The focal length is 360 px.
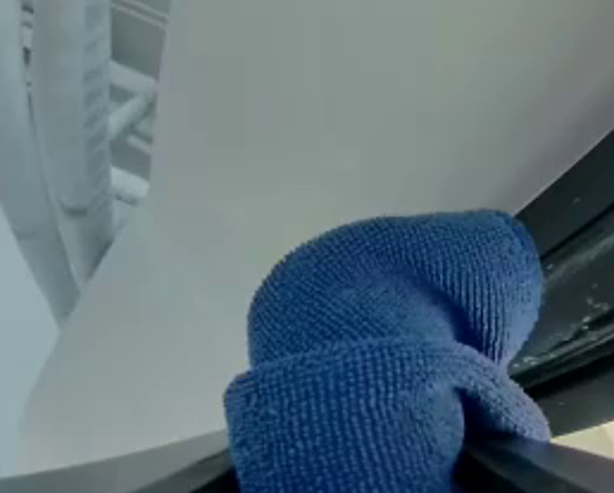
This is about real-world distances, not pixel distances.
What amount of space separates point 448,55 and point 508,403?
0.634 ft

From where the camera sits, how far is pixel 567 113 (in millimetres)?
192

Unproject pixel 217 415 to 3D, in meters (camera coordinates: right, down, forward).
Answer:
(-0.069, 0.126, 0.256)

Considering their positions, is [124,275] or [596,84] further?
[124,275]

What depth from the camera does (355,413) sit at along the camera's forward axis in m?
0.07

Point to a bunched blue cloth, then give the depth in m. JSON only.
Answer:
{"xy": [374, 434], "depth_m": 0.063}

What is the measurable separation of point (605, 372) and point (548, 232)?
0.369 ft

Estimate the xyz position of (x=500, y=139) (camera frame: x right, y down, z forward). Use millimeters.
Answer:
(133, -76, 221)

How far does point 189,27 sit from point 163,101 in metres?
0.06

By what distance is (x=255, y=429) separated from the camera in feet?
0.23

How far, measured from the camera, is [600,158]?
18.9 cm

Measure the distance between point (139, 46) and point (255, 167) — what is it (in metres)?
1.96

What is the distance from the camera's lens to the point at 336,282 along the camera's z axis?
87 mm

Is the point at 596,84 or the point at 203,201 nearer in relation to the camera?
the point at 596,84

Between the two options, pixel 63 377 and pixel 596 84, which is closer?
pixel 596 84

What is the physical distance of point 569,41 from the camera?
0.16m

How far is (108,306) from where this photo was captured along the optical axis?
0.27 meters

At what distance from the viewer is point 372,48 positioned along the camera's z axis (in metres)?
0.20
